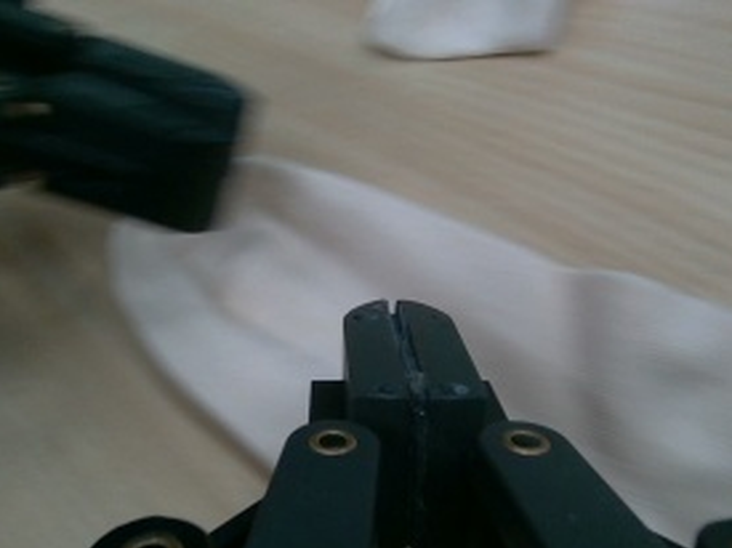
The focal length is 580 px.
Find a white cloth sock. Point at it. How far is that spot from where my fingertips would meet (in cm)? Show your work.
Where the fingertips would meet: pixel (393, 352), depth ≈ 11.2 cm
White cloth sock: pixel (429, 30), depth ≈ 22.3 cm
Ahead = object depth − fingertip depth = 22.3 − 11.2 = 11.1 cm
Right of the fingertips ≈ 2.3 cm
Down from the fingertips ≈ -11.8 cm
Total distance = √(ahead² + right² + down²) = √(11.1² + 2.3² + (-11.8)²) = 16.4 cm
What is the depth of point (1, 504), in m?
0.149
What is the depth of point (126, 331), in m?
0.173
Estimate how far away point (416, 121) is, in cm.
19.8
